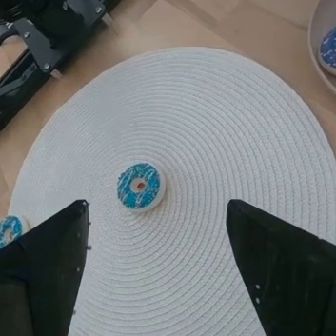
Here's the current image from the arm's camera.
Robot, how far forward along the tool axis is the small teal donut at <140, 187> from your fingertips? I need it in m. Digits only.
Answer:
0.177
